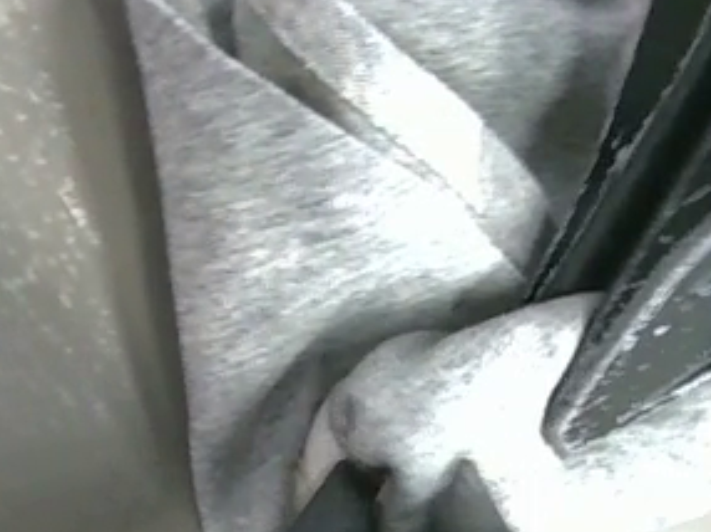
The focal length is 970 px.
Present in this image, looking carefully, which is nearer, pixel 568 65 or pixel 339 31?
pixel 339 31

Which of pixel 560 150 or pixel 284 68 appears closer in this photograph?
pixel 284 68

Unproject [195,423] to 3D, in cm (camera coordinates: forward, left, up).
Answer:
(13.7, 2.3, -2.2)

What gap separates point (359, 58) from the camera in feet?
0.42

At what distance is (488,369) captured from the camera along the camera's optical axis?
136 mm

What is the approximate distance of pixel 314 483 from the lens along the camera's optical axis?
0.13m

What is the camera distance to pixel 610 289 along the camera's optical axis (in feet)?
0.48

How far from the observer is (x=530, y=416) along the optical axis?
143mm

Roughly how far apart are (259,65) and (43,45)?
27 millimetres

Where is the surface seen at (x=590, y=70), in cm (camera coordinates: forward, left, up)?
(16.5, -4.0, 3.3)

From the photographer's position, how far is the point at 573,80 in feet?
0.54

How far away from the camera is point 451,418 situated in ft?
0.42

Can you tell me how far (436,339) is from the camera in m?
0.14

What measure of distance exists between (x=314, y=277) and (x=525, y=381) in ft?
0.12

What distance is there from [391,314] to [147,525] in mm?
47

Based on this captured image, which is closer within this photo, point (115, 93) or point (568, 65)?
point (115, 93)

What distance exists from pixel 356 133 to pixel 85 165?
0.118 feet

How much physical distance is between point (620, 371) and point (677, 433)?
1.7 cm

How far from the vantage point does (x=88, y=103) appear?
132 millimetres

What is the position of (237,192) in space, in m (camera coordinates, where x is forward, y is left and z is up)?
(0.126, 0.015, 0.009)

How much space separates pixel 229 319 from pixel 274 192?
18mm
